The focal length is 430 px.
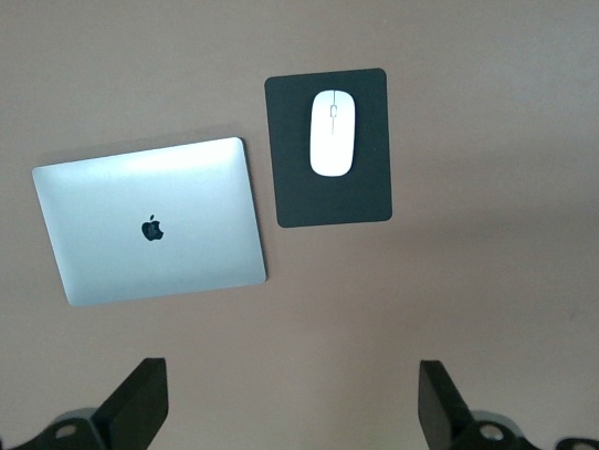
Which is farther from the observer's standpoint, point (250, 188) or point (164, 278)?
point (164, 278)

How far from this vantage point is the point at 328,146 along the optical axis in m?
0.578

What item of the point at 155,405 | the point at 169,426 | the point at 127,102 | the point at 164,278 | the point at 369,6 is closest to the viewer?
the point at 155,405

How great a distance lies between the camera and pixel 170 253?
0.632 m

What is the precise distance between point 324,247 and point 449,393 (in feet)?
1.643

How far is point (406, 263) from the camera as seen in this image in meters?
0.622

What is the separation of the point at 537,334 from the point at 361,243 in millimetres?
306

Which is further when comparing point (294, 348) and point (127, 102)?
point (294, 348)

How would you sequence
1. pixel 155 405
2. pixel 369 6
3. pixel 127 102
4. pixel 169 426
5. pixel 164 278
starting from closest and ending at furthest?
1. pixel 155 405
2. pixel 369 6
3. pixel 127 102
4. pixel 164 278
5. pixel 169 426

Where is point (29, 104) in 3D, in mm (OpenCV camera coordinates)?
(-375, -167, 606)

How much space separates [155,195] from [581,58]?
61.0 centimetres

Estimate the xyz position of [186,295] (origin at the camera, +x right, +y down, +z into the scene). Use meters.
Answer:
(-0.170, 0.106, 0.653)

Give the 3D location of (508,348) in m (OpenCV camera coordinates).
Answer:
(0.321, 0.190, 0.641)

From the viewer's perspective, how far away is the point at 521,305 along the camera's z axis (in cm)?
62.5

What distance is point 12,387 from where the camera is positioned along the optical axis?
706 mm

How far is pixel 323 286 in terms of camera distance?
25.10 inches

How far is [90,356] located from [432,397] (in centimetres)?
68.4

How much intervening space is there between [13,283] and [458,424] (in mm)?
730

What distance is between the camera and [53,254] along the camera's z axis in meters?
0.652

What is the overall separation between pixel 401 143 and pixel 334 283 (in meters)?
0.225

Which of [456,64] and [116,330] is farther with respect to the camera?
[116,330]

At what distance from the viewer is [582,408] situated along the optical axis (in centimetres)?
65.5

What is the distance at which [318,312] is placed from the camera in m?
0.647
